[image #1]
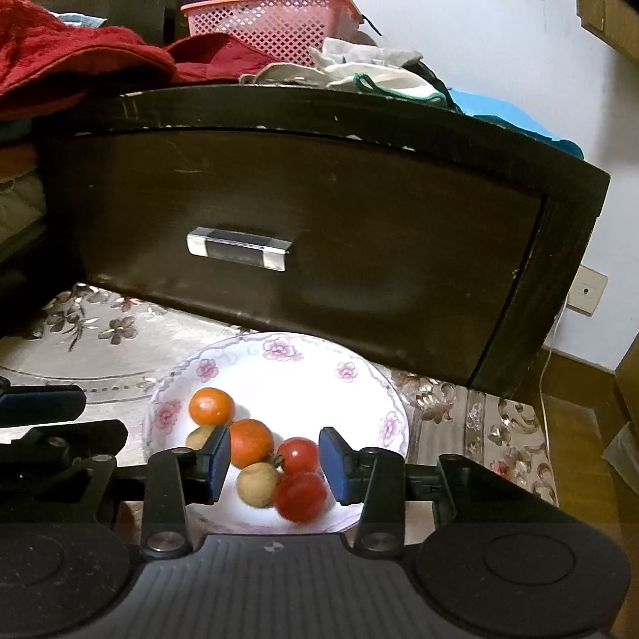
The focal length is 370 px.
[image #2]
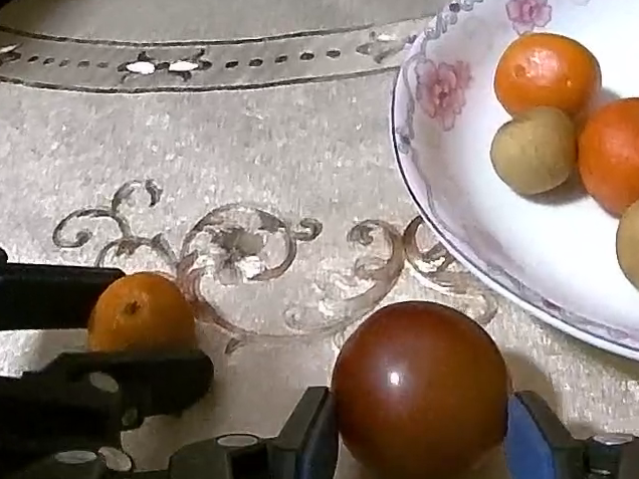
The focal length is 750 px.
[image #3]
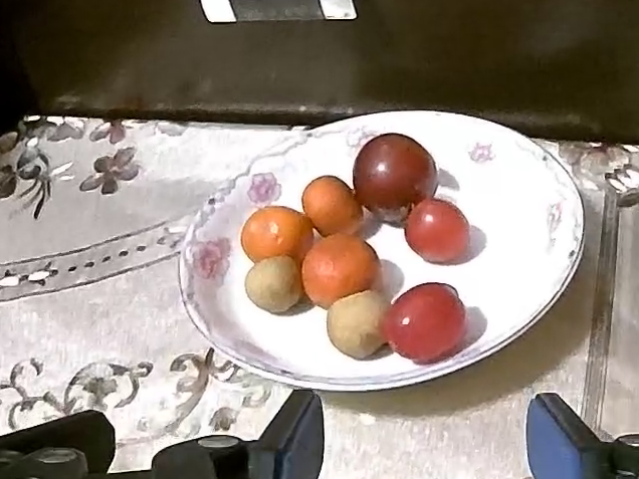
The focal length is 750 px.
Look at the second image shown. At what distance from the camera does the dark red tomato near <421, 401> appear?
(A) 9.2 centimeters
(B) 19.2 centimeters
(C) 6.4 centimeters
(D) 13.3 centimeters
(D) 13.3 centimeters
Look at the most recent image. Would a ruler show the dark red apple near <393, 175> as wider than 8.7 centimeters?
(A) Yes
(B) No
(B) No
